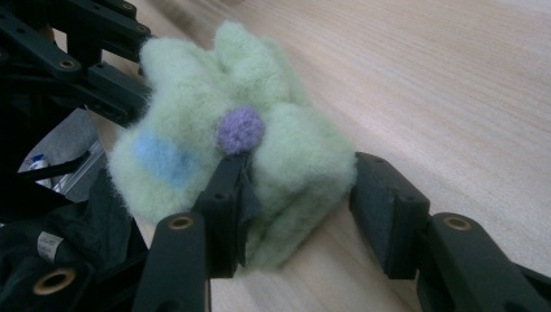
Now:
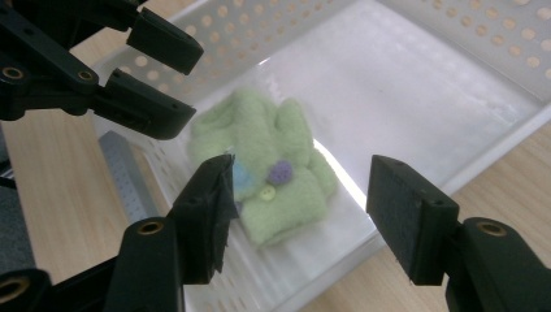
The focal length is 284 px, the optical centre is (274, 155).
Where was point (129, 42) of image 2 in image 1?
moved
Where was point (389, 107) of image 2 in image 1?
out of view
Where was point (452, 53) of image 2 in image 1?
out of view
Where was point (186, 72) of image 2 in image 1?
moved
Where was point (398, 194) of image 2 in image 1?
on the gripper
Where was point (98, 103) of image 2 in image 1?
moved
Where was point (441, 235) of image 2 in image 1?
on the gripper
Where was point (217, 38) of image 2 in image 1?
out of view
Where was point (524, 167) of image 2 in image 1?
out of view
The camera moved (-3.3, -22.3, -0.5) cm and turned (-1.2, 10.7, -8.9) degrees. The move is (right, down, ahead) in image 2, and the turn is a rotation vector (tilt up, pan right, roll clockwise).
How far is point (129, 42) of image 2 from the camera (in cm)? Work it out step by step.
Match in image 1: it moved, so can't triangulate
Estimated depth ≈ 16.8 cm
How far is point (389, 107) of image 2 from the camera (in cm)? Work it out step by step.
Match in image 1: out of view, so can't triangulate
Estimated depth ≈ 24.0 cm
